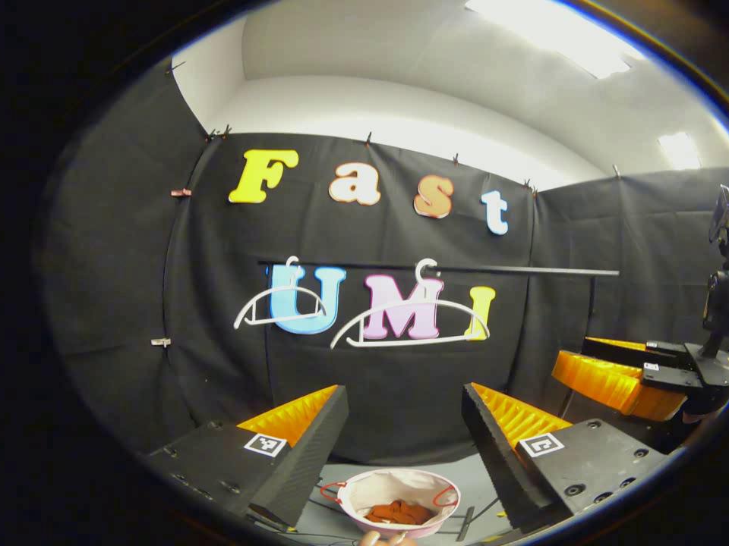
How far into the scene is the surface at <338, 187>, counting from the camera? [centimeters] 106.0 centimeters
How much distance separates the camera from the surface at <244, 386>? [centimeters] 90.3 centimeters
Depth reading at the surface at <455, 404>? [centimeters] 100.1 centimeters
